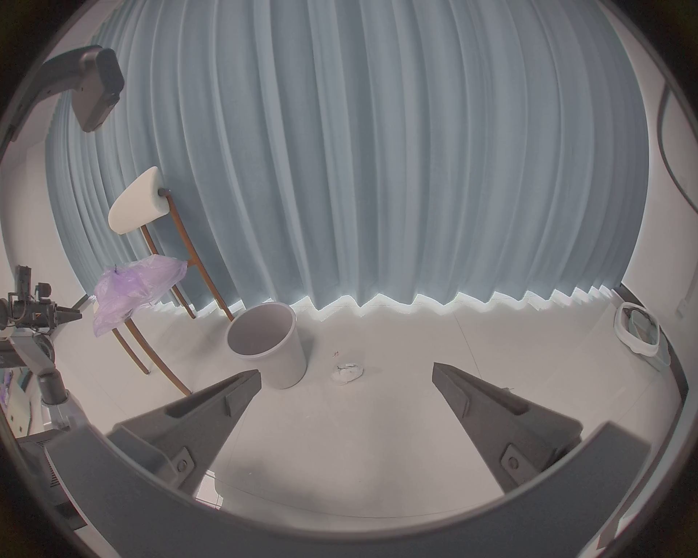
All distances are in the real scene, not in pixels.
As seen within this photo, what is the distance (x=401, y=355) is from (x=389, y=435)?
28.2 cm

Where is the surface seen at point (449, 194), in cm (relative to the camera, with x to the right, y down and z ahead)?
(33.8, -28.8, 54.8)

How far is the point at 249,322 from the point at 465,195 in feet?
2.85

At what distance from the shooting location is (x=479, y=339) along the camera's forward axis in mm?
650

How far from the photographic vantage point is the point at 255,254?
751mm

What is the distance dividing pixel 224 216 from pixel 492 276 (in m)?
1.20

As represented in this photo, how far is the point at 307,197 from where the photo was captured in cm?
65.0

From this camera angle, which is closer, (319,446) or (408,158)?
(319,446)

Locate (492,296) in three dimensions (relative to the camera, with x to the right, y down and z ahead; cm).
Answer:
(68.1, 7.4, 76.0)

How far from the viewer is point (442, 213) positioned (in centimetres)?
59.0

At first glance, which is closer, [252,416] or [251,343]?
[252,416]

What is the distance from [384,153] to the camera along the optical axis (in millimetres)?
563

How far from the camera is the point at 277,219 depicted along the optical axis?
717 mm

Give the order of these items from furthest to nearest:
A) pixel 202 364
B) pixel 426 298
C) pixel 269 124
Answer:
1. pixel 426 298
2. pixel 202 364
3. pixel 269 124

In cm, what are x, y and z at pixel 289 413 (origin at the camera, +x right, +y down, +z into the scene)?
(-17.3, 39.2, 47.2)

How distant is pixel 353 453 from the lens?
376mm

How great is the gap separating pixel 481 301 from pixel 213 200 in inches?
51.46

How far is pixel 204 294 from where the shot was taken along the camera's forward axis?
2.835ft

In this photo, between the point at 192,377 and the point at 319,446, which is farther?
the point at 192,377

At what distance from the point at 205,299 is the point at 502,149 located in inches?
58.02

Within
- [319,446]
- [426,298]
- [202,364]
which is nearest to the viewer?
[319,446]

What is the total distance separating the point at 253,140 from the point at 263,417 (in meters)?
0.91

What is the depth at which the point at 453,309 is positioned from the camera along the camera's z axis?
806 millimetres
